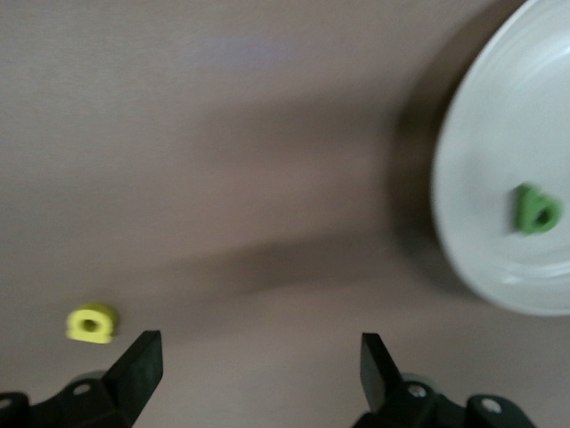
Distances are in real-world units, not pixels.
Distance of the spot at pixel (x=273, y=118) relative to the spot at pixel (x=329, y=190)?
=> As the crow flies, the spot at pixel (x=329, y=190) to the spot at pixel (x=273, y=118) is 53 millimeters.
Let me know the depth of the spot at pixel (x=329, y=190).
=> The photo places the spot at pixel (x=329, y=190) at a depth of 206 millimeters.
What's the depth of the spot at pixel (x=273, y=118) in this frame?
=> The z-distance from the camera to the spot at pixel (x=273, y=118) is 190 millimeters.
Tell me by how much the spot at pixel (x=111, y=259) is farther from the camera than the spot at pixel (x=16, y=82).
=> Relative to the camera, the spot at pixel (x=111, y=259) is deeper than the spot at pixel (x=16, y=82) by 37 millimeters.
